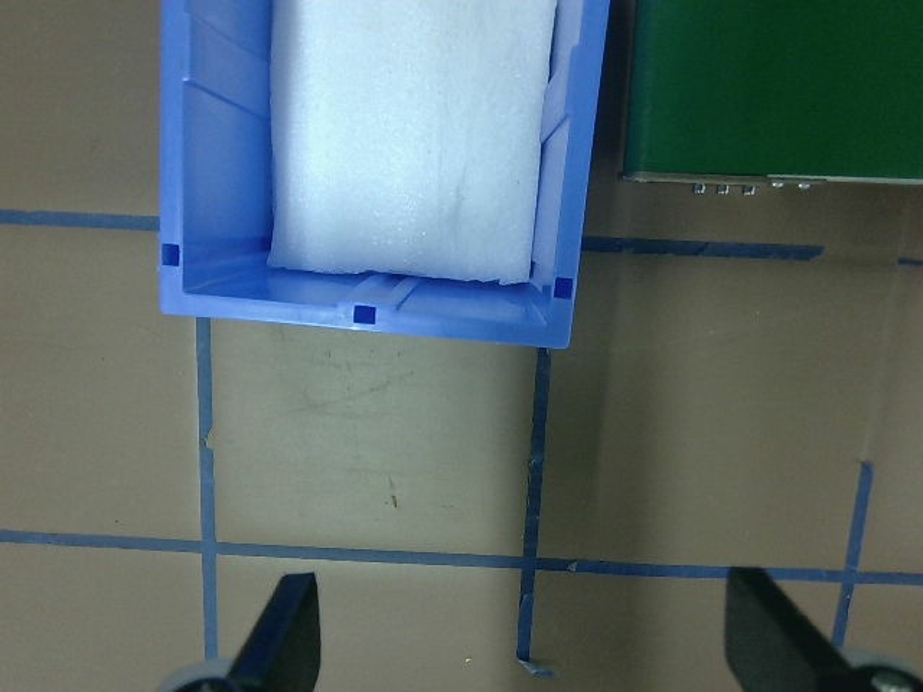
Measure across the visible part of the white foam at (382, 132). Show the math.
Physical size ≈ 16.1 cm
Opposite edges: (273, 127), (538, 141)
Size in pixels = √((538 − 273)² + (141 − 127)²) = 265 px
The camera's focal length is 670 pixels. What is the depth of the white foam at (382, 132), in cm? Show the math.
Depth = focal length × physical size / size in pixels = 670 × 16.1 / 265 = 40.7 cm
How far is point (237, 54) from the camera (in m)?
0.36
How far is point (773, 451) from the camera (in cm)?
47.9
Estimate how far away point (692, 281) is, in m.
0.46
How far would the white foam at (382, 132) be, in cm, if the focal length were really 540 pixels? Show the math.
Depth = focal length × physical size / size in pixels = 540 × 16.1 / 265 = 32.8 cm
